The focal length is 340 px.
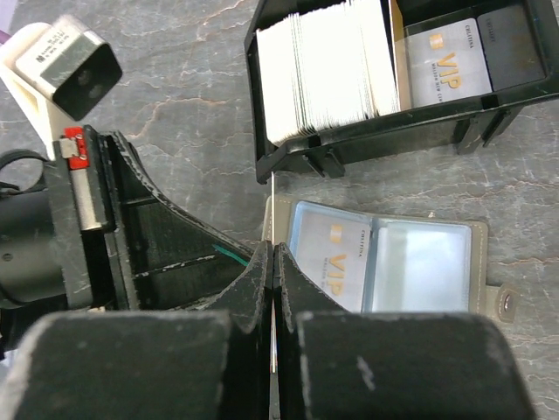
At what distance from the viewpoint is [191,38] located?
33.5 centimetres

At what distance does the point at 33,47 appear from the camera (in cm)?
16.5

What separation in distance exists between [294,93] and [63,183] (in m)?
0.146

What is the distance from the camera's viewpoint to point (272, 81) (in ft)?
0.765

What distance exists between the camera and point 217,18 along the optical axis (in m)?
0.328

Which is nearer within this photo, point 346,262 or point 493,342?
point 493,342

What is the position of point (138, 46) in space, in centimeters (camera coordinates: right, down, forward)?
(-14.7, -17.3, 35.8)

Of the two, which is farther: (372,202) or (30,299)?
(372,202)

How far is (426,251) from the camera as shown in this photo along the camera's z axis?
0.238m

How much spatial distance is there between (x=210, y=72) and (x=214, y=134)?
6.3 centimetres

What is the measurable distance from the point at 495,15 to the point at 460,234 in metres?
0.155

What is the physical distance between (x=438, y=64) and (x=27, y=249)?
0.918 ft

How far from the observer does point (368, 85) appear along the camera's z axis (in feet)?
0.684

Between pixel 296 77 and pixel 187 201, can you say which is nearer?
pixel 296 77

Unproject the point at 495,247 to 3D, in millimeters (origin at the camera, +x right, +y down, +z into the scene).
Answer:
(144, 24, 225)

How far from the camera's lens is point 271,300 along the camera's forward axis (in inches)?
3.57

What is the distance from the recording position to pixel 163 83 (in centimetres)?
33.9
